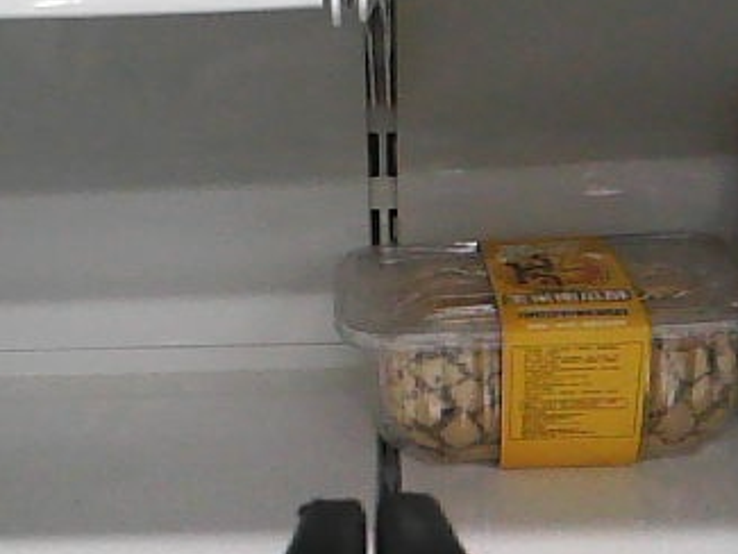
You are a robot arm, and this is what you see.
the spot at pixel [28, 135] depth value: 0.706 m
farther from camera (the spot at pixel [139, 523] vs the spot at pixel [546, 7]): the spot at pixel [546, 7]
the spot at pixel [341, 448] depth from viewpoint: 0.644 m
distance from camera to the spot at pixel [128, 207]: 0.719 m
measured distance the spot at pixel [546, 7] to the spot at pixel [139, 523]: 0.374 m
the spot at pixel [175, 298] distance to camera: 0.739 m
